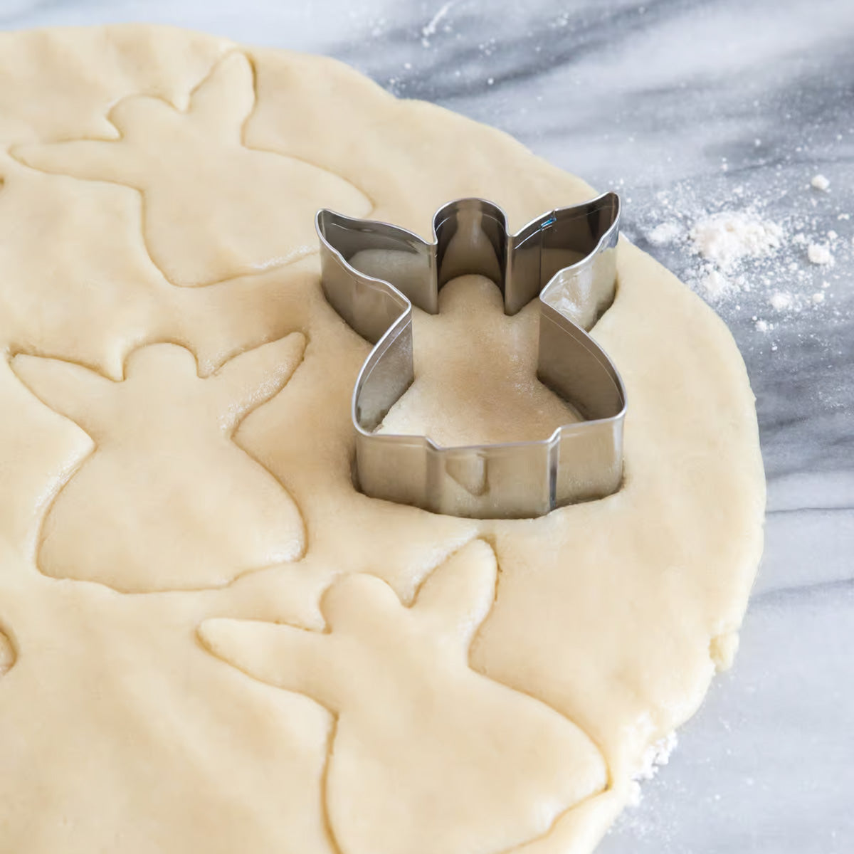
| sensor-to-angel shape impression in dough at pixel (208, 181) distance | 414 millimetres |
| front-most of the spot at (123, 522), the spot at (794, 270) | The spot at (123, 522) |
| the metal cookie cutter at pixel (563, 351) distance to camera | 367 millimetres |
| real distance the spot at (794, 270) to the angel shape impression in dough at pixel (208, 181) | 143 millimetres |
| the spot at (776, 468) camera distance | 378 millimetres |
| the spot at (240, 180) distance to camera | 415 millimetres |
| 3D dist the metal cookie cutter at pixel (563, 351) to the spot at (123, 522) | 100 millimetres |
